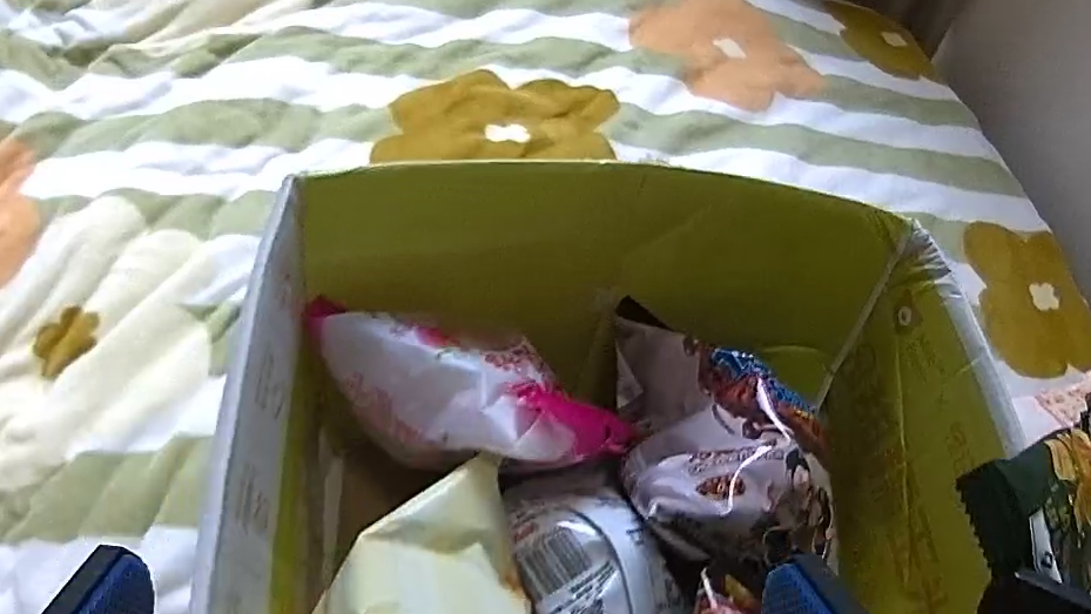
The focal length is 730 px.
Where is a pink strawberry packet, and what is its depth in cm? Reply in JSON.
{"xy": [448, 384], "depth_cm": 23.6}
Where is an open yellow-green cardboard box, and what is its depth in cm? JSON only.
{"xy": [578, 230], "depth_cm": 25.5}
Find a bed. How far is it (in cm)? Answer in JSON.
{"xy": [13, 195], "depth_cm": 58.9}
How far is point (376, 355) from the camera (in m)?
0.24
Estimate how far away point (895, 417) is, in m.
0.26
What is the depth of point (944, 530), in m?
0.22
